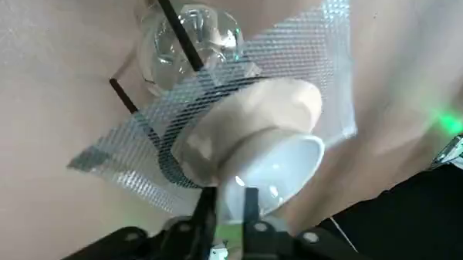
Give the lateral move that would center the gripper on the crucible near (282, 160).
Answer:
right 0.025 m
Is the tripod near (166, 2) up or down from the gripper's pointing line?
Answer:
up
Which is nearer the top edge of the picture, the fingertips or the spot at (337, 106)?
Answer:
the spot at (337, 106)
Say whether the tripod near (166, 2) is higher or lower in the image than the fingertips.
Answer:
higher
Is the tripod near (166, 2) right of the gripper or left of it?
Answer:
left
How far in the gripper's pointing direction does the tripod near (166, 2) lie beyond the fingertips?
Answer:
0.018 m
